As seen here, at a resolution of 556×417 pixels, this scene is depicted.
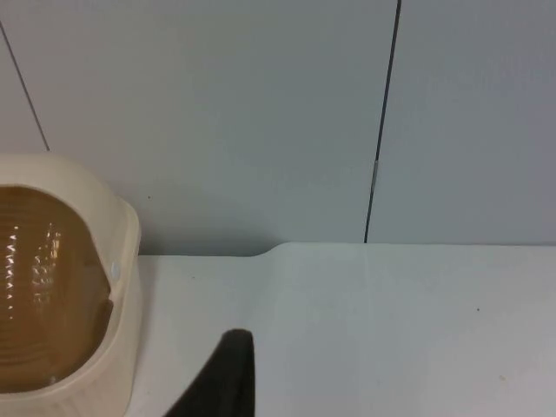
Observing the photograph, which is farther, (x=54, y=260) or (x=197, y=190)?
(x=197, y=190)

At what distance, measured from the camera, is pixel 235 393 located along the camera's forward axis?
85 millimetres

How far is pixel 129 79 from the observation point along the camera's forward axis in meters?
0.569

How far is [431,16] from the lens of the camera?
19.93 inches

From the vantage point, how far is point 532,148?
61.7 cm

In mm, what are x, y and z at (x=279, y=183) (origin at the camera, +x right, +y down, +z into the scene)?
(3, -51, 668)

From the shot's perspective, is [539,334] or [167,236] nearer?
[539,334]

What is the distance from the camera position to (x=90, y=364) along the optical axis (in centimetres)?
45.6

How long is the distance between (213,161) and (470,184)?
1.045ft

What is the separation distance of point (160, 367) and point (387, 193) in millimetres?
346

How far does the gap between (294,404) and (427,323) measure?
7.64 inches

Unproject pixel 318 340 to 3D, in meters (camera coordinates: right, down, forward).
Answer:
(0.049, 0.137, 0.625)

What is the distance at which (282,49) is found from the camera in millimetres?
536

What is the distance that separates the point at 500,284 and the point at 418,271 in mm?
103

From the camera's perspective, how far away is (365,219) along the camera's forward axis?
27.88 inches

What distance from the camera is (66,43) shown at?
0.541 m

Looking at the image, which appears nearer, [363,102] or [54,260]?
[54,260]

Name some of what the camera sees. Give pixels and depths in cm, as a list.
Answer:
- tabletop (391, 329): 63.5 cm
- wall (261, 121): 60.0 cm
- box (121, 287): 51.4 cm
